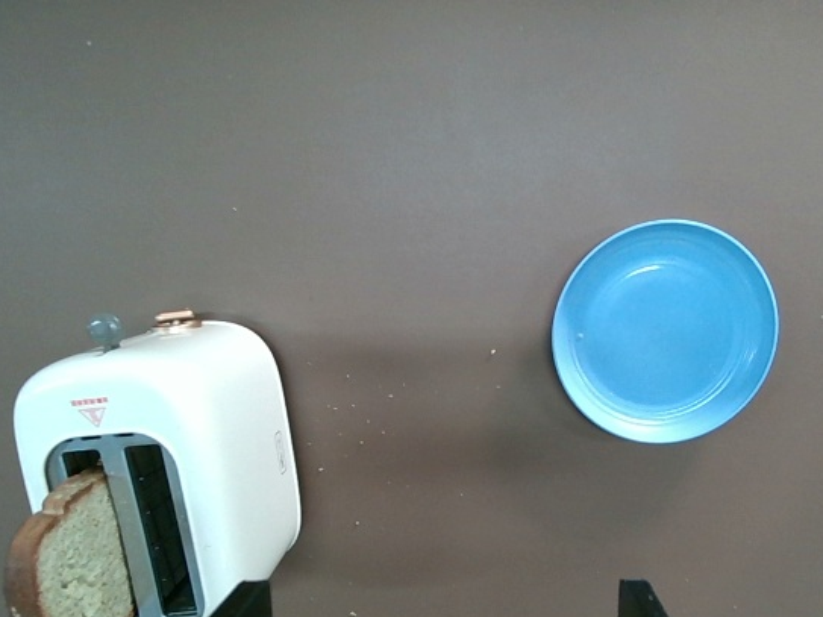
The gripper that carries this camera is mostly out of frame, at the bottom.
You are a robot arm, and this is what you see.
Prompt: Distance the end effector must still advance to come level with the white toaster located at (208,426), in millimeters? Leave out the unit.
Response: 231

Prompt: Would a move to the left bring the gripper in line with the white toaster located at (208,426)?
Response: Yes.

